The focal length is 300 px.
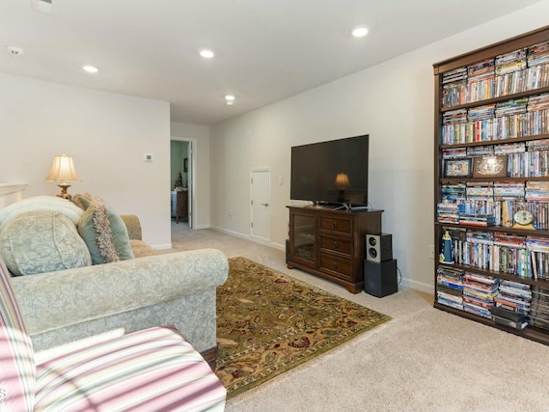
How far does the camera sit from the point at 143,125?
16.2 feet

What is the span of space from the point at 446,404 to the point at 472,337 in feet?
2.80

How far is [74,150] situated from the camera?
14.4 feet

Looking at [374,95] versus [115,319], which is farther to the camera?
[374,95]

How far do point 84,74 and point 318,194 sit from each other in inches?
130

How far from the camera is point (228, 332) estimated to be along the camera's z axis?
2.28m

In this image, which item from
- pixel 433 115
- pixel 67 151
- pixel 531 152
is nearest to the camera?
pixel 531 152

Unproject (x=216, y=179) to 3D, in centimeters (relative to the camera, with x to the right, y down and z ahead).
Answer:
(-133, -60, 697)

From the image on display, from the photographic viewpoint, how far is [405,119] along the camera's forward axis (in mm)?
3182

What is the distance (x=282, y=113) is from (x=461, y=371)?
4166mm

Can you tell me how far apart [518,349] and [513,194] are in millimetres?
1125

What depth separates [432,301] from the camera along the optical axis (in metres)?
2.81

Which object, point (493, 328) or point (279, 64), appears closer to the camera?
point (493, 328)

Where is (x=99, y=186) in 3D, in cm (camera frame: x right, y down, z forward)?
(-263, -29, 463)

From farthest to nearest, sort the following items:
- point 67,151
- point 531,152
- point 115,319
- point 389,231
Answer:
point 67,151 → point 389,231 → point 531,152 → point 115,319

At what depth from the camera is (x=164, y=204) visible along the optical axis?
17.1ft

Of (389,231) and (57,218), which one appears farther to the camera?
(389,231)

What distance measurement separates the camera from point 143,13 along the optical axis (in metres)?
2.47

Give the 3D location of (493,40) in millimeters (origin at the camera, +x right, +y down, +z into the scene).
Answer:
(1894, -1435, 2546)

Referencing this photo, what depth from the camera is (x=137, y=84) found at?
13.7 ft

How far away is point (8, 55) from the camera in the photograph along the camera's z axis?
3316 millimetres

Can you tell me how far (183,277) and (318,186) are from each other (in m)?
2.44

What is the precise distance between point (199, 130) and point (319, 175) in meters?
4.33
